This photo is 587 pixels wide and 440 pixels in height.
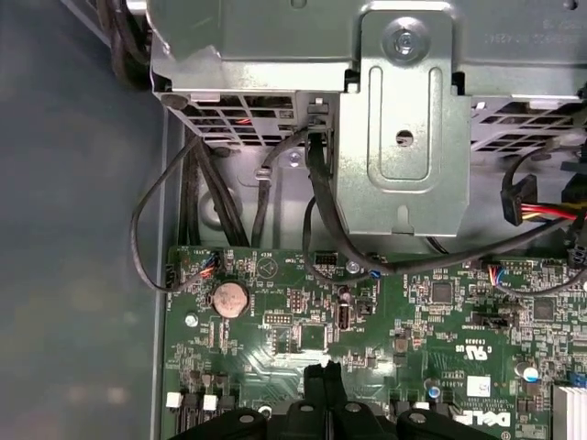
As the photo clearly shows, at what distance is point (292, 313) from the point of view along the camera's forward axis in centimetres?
21.3

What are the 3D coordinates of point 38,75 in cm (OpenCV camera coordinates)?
(-8.2, -4.8, 11.6)

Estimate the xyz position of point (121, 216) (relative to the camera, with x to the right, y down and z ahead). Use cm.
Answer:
(-7.9, -0.4, 16.8)

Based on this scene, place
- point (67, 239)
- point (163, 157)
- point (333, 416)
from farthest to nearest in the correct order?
point (163, 157) > point (67, 239) > point (333, 416)

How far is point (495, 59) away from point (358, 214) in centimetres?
7.7

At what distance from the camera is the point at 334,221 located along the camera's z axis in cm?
14.2

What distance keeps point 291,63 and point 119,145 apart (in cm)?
8.6

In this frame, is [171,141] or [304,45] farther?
[171,141]

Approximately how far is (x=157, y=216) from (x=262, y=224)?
63 millimetres

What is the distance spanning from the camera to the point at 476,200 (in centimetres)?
22.4

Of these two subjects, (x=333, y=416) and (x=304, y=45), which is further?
(x=304, y=45)

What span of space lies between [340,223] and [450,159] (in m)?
0.05

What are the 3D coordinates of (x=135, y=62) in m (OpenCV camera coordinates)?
(-0.066, -0.068, 0.151)

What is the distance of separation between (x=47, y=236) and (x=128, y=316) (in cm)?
7.2

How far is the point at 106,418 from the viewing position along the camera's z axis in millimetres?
161

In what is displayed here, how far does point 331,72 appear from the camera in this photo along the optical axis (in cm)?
13.7

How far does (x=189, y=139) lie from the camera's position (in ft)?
0.68

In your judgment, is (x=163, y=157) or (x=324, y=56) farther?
(x=163, y=157)

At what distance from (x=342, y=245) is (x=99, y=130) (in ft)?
0.36

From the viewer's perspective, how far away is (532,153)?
0.21 m

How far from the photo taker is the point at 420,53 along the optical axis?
13.4 cm

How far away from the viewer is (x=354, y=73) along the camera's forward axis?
138 mm

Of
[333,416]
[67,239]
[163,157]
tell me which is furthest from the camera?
[163,157]
